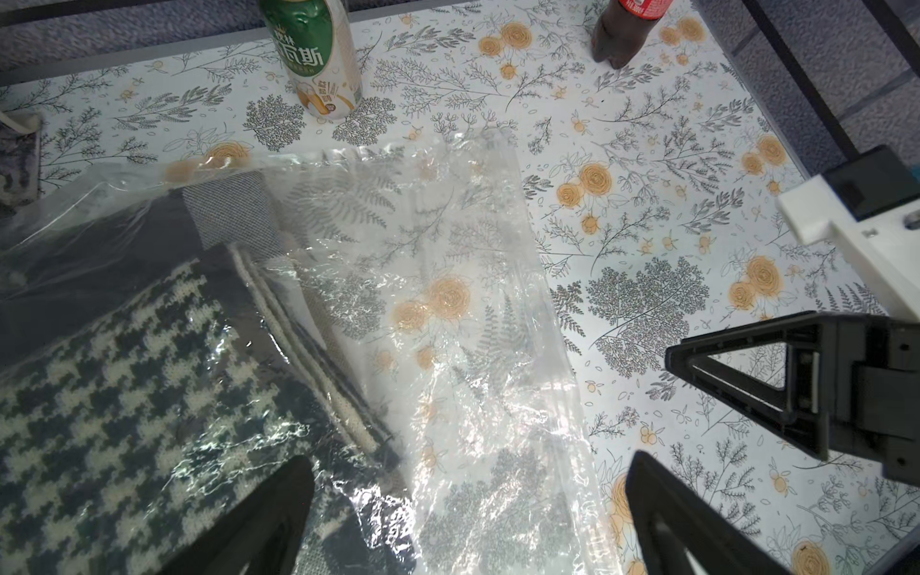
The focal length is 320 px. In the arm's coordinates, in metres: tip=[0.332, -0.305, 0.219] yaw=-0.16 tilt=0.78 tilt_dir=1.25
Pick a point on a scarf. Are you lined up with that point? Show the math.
Scarf: at (124, 388)
Going straight down, the gripper lands at: (428, 417)
Offset right in the image ~ -0.171 m
Offset up in the image ~ 0.022 m
Image right, in the arm's axes = (cos(yaw), sin(yaw)) = (cos(-0.16), sin(-0.16)) = (0.987, -0.159)
Image up, in the arm's axes = (-sin(yaw), cos(yaw)) = (0.159, 0.987)
Move = offset right * image right + offset up * image up = -0.171 * (0.987, -0.159) + 0.022 * (0.159, 0.987) = (-0.165, 0.049) m
Target = tip + move = (0.332, -0.305) + (-0.165, 0.049) = (0.167, -0.256) m
Distance to move = sqrt((-0.165)**2 + 0.049**2) = 0.172 m
Lined up (within 0.02 m)? 0.172 >= 0.02, so no
